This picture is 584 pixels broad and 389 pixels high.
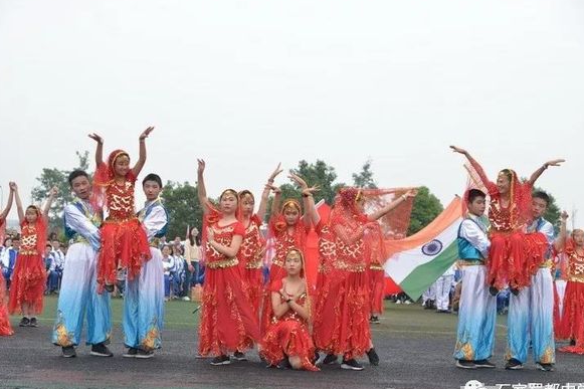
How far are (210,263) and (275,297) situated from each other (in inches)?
32.1

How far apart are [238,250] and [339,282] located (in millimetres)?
1118

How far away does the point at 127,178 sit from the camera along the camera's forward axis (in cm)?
1061

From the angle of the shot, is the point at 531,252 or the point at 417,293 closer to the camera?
the point at 531,252

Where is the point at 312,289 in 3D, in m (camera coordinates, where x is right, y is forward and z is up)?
(0.21, 10.52, -1.02)

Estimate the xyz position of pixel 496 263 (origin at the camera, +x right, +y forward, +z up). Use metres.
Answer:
(2.16, 10.50, -0.74)

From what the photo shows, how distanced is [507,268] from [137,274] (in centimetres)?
395

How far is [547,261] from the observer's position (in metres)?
11.4

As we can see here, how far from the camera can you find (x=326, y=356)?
10777 mm

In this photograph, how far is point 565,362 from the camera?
40.1 feet

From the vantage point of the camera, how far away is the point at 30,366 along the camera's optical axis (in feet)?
31.0

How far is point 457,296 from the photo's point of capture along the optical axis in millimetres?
26202

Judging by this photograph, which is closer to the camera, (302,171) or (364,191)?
(364,191)

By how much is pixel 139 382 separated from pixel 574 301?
30.0 ft

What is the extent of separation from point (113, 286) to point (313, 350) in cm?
223

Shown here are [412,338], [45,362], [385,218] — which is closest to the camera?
[45,362]

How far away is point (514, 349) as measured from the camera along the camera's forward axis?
35.3 feet

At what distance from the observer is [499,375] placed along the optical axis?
32.7 ft

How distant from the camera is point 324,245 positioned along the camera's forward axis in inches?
420

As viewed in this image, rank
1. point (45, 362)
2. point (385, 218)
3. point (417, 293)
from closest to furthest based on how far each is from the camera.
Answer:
point (45, 362), point (385, 218), point (417, 293)

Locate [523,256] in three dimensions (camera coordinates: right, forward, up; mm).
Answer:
(2457, 10530, -662)

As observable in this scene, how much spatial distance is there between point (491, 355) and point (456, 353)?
0.37 meters
